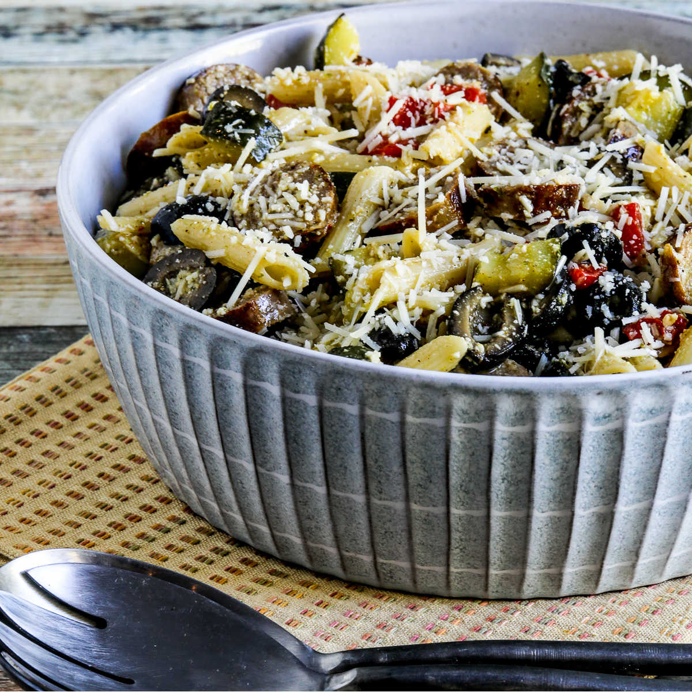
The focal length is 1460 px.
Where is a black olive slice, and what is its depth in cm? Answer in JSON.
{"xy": [487, 324], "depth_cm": 40.9}
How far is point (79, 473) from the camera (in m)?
0.48
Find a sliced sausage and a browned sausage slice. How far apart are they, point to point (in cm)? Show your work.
Sliced sausage: at (532, 199), depth ~ 42.7 cm
Browned sausage slice: at (289, 203), depth ~ 43.4 cm
Gap across the image ~ 7.1 cm
Depth gap = 43.4 - 42.7 = 0.7 cm
Distance = sqrt(gap across the image**2 + depth gap**2) = sqrt(7.1**2 + 0.7**2) = 7.1 cm
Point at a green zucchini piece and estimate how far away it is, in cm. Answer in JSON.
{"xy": [519, 269], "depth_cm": 41.2}
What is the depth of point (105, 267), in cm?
40.5
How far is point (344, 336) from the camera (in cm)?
40.7
